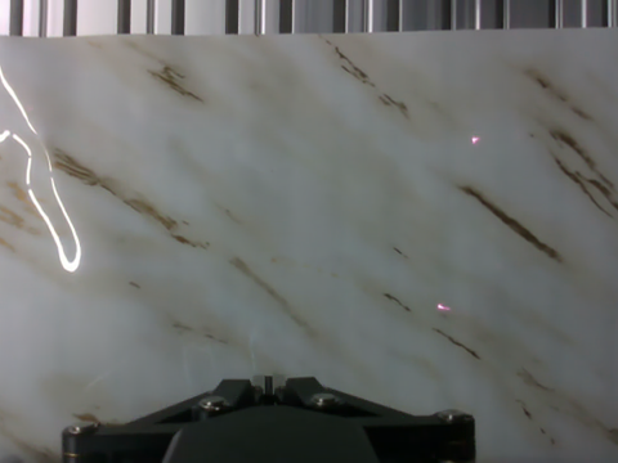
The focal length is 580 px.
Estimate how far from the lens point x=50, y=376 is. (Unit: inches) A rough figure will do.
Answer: I'd estimate 16 in.
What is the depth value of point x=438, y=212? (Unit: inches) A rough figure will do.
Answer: 17 in, roughly.
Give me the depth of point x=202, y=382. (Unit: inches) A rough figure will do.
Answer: 17 in from the camera.
